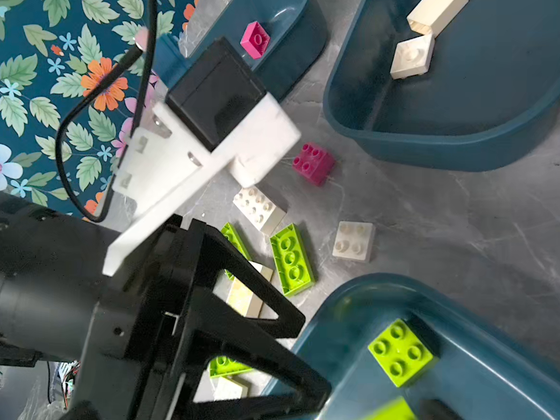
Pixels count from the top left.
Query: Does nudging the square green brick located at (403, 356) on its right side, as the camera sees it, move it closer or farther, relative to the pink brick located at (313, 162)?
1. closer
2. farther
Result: 1.
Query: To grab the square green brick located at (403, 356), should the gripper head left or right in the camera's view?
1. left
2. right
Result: 2.
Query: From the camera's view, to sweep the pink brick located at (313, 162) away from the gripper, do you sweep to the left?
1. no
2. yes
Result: 1.
